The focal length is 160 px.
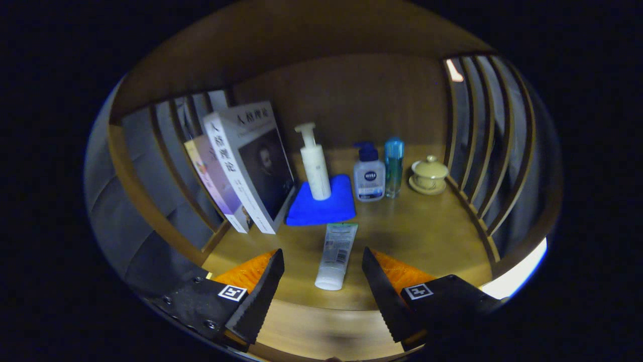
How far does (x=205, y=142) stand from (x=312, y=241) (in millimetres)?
266

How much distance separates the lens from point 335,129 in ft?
1.150

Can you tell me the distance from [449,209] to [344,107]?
33.0cm

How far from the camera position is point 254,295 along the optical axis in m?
0.066

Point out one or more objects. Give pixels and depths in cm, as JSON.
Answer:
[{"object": "white pump bottle", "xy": [315, 166], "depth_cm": 30.0}, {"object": "white tube", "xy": [336, 256], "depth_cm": 20.1}, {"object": "wooden countertop", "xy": [427, 236], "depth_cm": 22.7}, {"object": "blue cloth", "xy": [321, 208], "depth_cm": 31.4}, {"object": "dark cap", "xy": [367, 154], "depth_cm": 26.8}, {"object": "slim blue bottle", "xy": [394, 166], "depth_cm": 28.2}]

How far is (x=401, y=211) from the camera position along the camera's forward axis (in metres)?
0.294

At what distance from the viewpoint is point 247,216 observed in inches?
12.39

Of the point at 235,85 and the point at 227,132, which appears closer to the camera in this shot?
the point at 227,132

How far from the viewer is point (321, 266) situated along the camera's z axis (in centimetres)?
18.9

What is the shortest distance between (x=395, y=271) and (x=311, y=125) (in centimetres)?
26.5

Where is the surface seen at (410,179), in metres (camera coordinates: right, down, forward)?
(0.198, -0.023, 0.351)

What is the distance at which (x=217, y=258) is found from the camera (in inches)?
9.73

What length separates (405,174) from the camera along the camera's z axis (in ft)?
1.273

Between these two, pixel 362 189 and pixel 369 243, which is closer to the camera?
pixel 369 243

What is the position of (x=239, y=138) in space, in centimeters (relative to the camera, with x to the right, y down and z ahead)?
(-12.8, -8.5, 21.2)

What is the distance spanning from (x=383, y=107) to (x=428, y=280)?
353 millimetres

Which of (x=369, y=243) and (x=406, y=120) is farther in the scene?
(x=406, y=120)

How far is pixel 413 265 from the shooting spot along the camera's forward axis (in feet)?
0.623
